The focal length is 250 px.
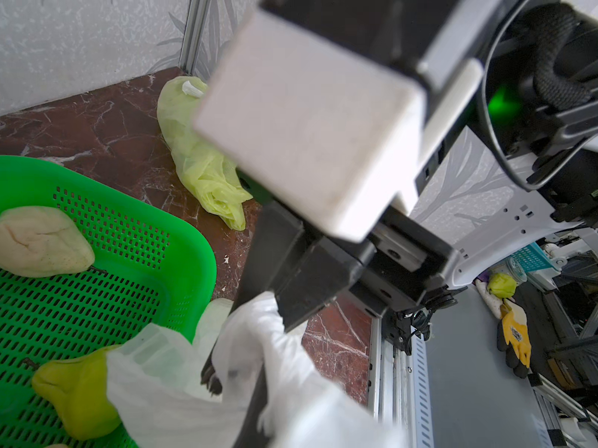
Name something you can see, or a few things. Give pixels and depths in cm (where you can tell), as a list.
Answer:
- yellow-green bag (202, 163): 40.6 cm
- green mesh basket (144, 217)

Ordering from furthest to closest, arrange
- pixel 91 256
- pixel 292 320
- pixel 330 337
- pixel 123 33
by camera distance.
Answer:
pixel 123 33, pixel 330 337, pixel 91 256, pixel 292 320

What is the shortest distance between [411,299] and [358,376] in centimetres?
39.3

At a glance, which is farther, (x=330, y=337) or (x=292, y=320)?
(x=330, y=337)

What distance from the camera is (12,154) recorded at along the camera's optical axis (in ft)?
1.094

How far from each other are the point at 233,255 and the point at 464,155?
637 mm

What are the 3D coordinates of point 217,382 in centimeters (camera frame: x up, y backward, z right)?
(-6.2, -10.3, -3.4)

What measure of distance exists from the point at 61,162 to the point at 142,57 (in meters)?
0.351

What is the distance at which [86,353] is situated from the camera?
26.7cm

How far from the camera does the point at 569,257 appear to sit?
117.0 cm

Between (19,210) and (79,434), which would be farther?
(19,210)

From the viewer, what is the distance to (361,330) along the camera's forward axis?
50.2 centimetres

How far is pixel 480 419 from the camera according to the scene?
0.539 m

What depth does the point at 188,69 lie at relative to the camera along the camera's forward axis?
0.714 meters

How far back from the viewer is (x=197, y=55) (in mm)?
711

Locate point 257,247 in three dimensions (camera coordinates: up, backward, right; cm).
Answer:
(-0.9, -10.7, -1.8)

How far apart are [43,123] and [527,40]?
0.586 meters

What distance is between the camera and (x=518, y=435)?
573 mm
